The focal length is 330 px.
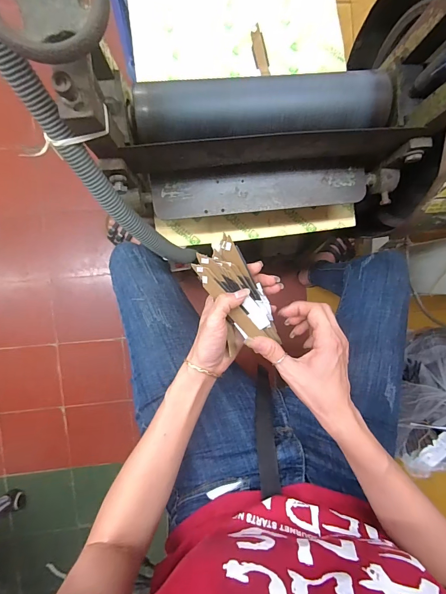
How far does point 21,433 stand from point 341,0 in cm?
165.6

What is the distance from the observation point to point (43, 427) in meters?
1.028

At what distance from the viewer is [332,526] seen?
1.098ft

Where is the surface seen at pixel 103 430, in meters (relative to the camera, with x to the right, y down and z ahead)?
(-0.377, 0.425, 1.053)

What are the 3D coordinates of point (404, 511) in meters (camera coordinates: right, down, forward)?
(0.181, 0.214, 0.316)

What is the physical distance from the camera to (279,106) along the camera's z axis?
377 mm

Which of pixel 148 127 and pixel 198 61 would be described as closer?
pixel 148 127

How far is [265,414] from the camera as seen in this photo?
443 millimetres

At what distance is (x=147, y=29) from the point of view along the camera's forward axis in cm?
52.1

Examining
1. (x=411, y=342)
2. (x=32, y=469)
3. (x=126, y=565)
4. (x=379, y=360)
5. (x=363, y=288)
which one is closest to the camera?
(x=126, y=565)

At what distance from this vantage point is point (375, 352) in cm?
50.3

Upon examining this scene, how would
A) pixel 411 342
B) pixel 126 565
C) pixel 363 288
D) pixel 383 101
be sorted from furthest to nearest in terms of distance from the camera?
1. pixel 411 342
2. pixel 363 288
3. pixel 383 101
4. pixel 126 565

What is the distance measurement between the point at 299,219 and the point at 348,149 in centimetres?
13.7

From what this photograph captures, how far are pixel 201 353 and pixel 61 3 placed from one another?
30.8 centimetres

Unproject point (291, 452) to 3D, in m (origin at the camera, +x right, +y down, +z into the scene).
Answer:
(0.087, 0.194, 0.401)

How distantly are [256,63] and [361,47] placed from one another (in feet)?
0.582

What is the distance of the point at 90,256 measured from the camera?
102.4cm

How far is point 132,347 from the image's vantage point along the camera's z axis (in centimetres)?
52.0

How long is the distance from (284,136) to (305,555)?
1.409ft

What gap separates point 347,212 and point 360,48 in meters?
0.269

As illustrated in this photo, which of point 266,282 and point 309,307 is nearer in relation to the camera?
point 309,307

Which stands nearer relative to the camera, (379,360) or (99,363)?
(379,360)

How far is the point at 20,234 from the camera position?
1.021 meters
